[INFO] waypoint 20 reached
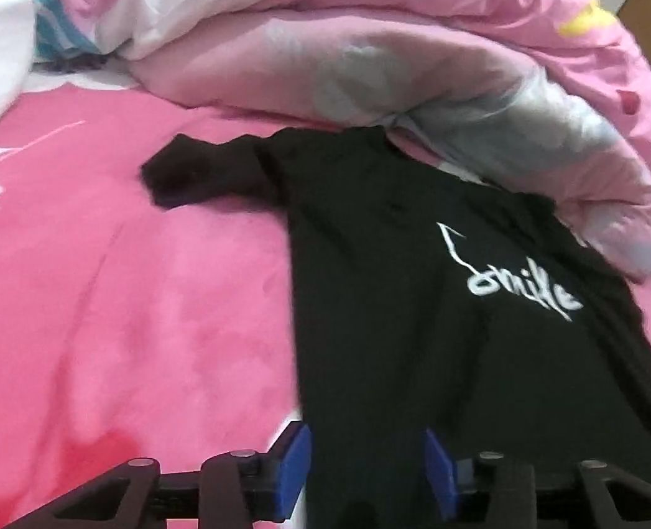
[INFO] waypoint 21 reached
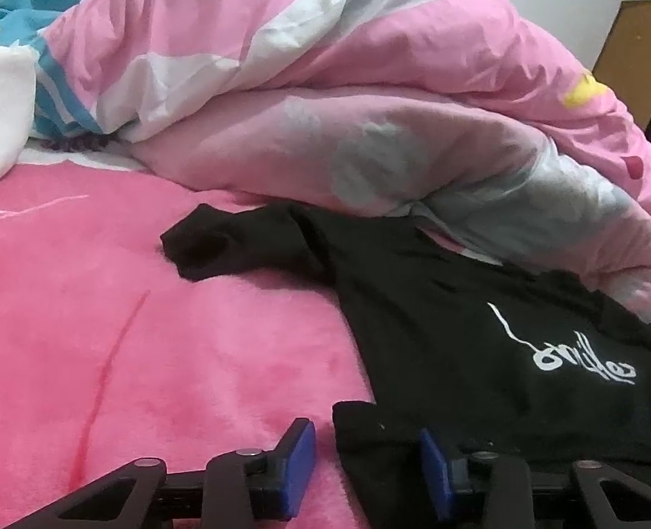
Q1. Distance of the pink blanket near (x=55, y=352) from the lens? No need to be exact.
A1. 145 mm or so.

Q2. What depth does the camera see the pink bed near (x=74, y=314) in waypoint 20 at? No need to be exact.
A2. Close to 193 mm.

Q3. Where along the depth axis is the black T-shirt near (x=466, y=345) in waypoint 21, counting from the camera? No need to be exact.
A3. Roughly 259 mm.

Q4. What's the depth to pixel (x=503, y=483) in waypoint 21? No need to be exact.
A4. Its depth is about 79 mm.

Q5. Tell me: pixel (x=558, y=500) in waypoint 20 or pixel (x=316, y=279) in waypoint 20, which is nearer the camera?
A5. Pixel (x=558, y=500) in waypoint 20, by the look of it.

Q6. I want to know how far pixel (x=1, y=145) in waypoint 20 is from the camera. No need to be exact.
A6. Somewhere near 270 mm.

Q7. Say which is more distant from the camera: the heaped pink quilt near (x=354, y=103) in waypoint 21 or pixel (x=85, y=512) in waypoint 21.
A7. The heaped pink quilt near (x=354, y=103) in waypoint 21 is further.

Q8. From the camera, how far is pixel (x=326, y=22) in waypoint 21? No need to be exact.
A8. 364 mm.

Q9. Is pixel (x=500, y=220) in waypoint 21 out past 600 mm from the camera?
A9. No

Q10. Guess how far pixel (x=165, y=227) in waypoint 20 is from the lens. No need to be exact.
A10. It's about 265 mm away.

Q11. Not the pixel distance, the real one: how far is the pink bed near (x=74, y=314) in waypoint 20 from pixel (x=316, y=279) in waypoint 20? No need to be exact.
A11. They're about 139 mm apart.

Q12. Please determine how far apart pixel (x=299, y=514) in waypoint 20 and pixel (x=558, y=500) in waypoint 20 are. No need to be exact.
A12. approx 123 mm

